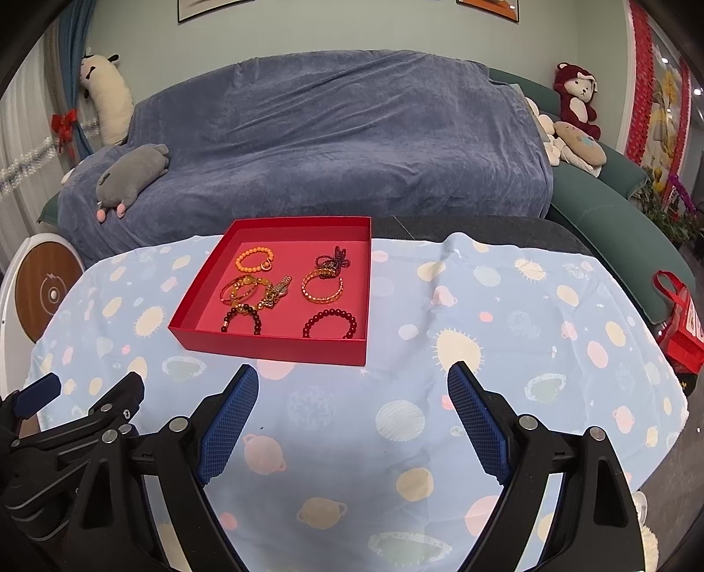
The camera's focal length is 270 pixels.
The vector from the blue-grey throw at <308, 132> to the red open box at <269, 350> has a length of 43 inches.
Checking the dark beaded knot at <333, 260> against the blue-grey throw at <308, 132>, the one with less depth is the dark beaded knot.
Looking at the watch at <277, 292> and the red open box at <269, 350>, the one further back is the watch.
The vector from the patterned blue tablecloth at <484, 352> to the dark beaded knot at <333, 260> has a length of 10 inches.
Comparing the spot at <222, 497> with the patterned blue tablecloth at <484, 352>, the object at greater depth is the patterned blue tablecloth at <484, 352>.
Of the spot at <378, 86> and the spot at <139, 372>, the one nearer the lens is the spot at <139, 372>.
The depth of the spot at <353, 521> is 7 inches.
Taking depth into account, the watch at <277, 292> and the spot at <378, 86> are 48 inches apart.
